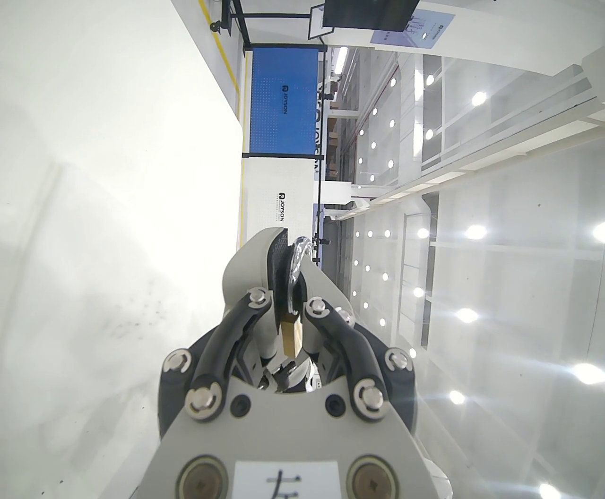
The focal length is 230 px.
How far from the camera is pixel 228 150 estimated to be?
577mm

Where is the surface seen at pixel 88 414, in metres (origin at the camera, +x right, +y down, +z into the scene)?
(-0.205, 0.163, 0.204)

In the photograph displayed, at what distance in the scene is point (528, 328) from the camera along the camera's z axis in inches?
191.41

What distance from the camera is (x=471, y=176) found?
20.358 ft

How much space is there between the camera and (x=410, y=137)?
6.943 m

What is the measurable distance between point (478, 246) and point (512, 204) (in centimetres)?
130.1

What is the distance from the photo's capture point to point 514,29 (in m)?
2.348

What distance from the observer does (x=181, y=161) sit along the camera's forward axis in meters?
0.352

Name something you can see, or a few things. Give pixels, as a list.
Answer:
- silver shackle (300, 254)

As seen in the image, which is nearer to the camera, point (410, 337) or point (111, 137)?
point (111, 137)

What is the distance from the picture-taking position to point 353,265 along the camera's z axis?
35.512 feet

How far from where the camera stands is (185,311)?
40.9 cm

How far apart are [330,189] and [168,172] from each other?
861.2 centimetres

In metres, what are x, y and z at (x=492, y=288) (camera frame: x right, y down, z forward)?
(5.175, 0.993, 5.630)

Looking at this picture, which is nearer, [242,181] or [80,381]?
[80,381]

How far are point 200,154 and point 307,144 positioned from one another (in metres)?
3.063

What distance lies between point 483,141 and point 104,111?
7.350 m
